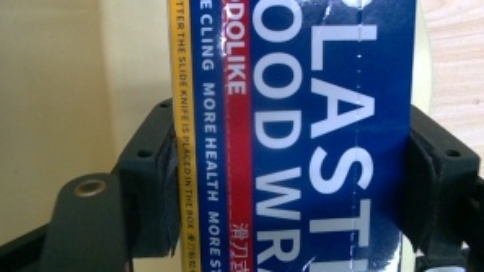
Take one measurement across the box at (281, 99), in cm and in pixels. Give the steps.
Actual size ≈ 5.3 cm
Edge pixels: (175, 99), (409, 99)
Size in pixels = 409 − 175 = 234 px
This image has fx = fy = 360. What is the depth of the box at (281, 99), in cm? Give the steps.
Distance from the camera = focal length × actual size / size in pixels = 360 × 5.3 / 234 = 8.2 cm
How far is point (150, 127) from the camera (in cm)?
8.5
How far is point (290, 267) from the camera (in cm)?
8.6
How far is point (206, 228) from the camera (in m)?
0.083
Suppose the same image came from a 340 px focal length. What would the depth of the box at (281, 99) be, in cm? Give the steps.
Distance from the camera = focal length × actual size / size in pixels = 340 × 5.3 / 234 = 7.7 cm
